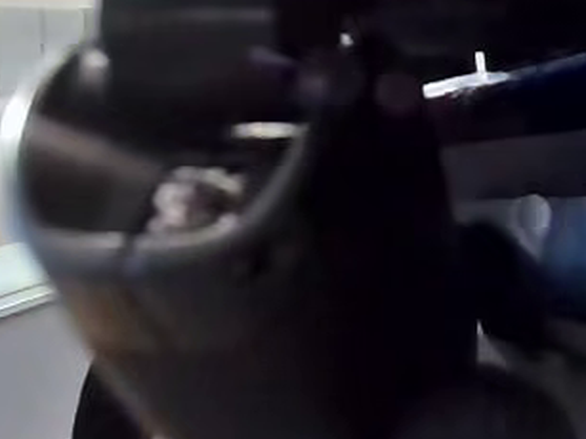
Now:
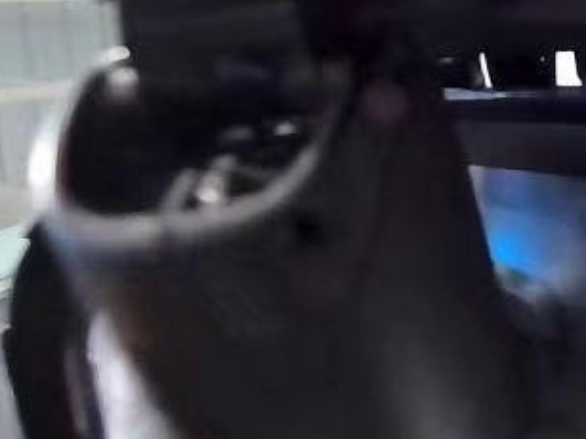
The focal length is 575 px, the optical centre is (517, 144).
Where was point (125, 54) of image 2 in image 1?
moved
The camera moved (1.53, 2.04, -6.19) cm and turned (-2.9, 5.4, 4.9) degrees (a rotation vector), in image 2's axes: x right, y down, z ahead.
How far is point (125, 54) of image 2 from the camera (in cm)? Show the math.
In image 1: it moved, so can't triangulate
Depth ≈ 5.2 cm
